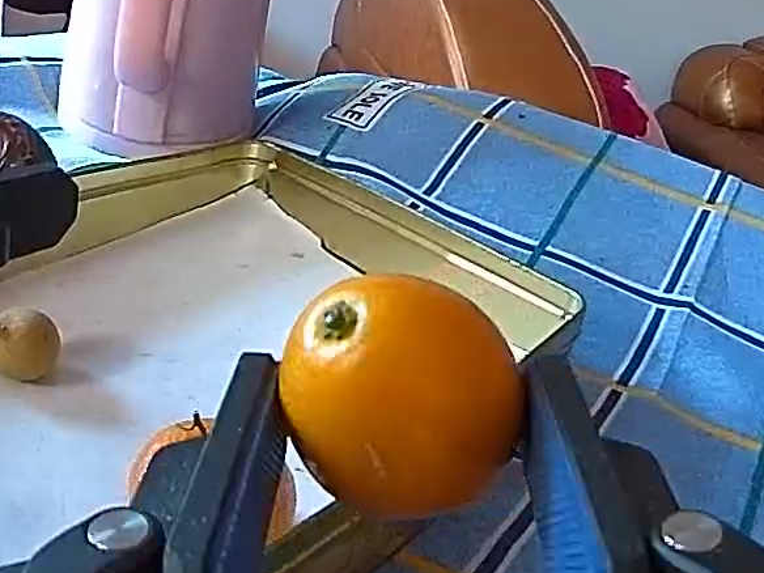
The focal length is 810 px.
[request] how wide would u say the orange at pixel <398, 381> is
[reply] Looks like 3.1 centimetres.
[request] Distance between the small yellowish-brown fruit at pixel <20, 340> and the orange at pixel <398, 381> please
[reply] I get 20.6 centimetres.
